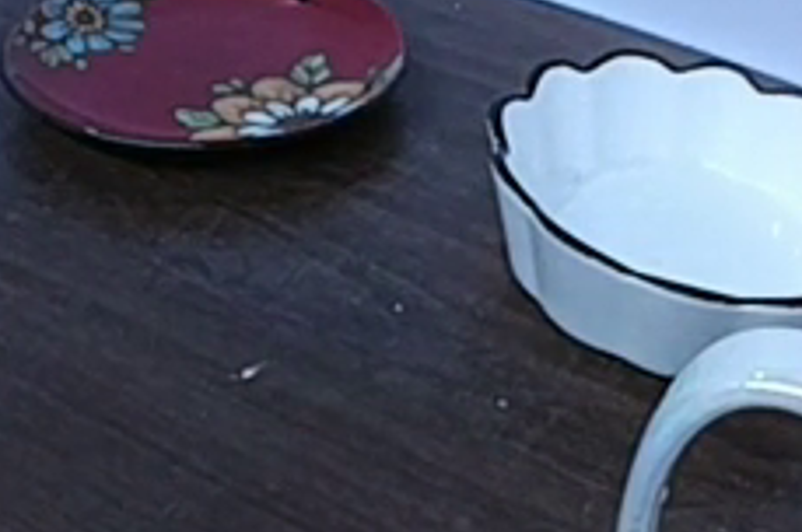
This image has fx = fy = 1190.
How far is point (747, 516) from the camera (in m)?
0.314
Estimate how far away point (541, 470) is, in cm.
32.1
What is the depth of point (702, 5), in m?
0.532
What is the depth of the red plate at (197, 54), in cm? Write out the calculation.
Physical size ≈ 15.7 cm
Edge pixels: (1, 54), (404, 54)
Apparent size = 404 − 1 = 403 px
Distance from the camera = focal length × physical size ÷ apparent size = 1190 × 15.7 ÷ 403 = 46.4 cm
